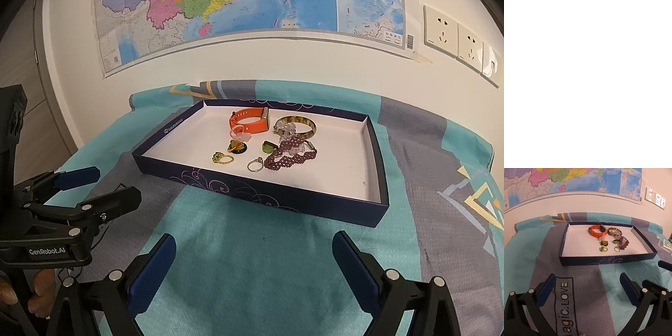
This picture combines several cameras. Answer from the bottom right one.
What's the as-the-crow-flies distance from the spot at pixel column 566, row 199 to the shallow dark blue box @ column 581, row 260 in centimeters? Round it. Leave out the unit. 31
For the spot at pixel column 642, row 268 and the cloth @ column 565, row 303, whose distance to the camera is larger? spot at pixel column 642, row 268
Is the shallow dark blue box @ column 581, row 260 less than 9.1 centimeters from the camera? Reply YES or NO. NO.
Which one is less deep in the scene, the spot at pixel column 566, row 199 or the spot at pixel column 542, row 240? spot at pixel column 542, row 240
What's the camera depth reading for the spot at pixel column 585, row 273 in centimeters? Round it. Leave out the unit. 17
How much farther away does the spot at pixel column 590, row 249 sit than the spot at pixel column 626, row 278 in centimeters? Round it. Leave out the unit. 14
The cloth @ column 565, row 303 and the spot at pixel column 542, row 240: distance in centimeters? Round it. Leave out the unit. 22
